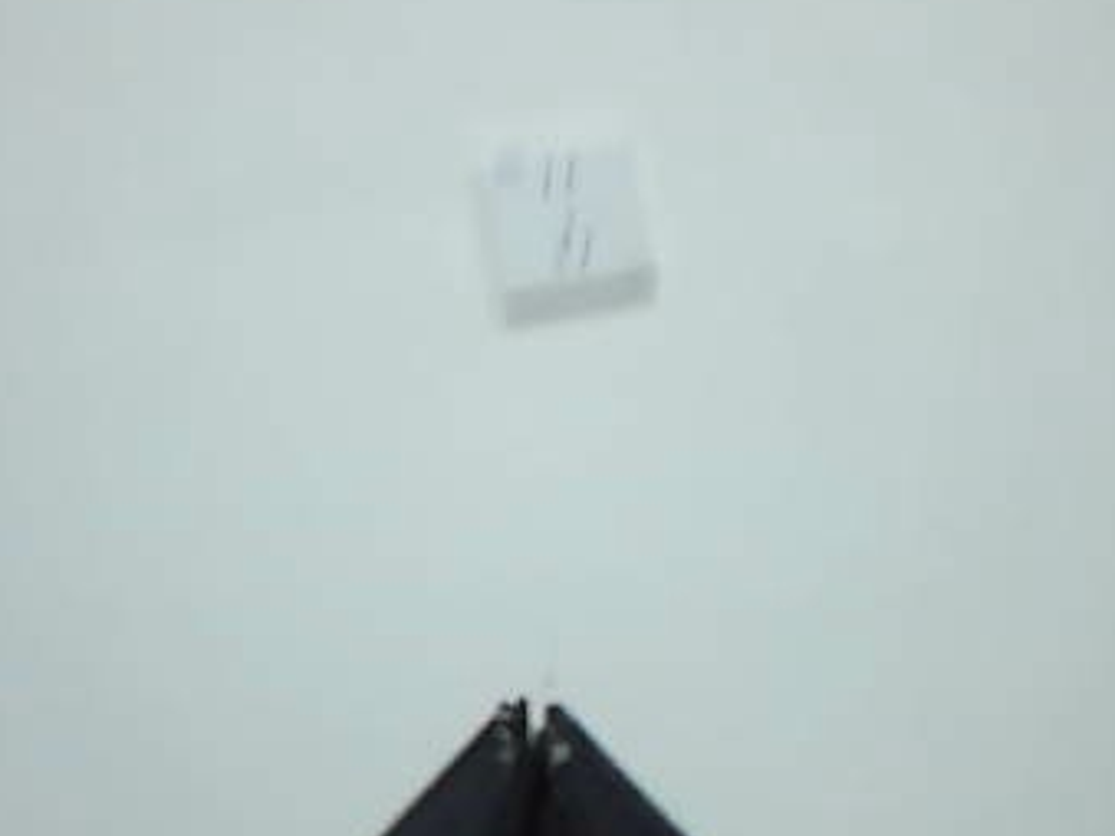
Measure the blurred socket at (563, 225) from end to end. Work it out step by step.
Actual size ~ 9.6 cm
Edge pixels: (550, 145), (579, 317)
Size in the image = sqrt((579 - 550)**2 + (317 - 145)**2) = 174 px
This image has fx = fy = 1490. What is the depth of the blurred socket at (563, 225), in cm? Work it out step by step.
Distance from the camera = focal length * actual size / size in the image = 1490 * 9.6 / 174 = 82.2 cm
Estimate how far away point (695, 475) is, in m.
0.83
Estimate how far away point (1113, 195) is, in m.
0.84
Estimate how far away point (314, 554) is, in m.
0.82
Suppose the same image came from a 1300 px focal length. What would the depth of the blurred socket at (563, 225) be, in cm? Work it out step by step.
Distance from the camera = focal length * actual size / size in the image = 1300 * 9.6 / 174 = 71.7 cm
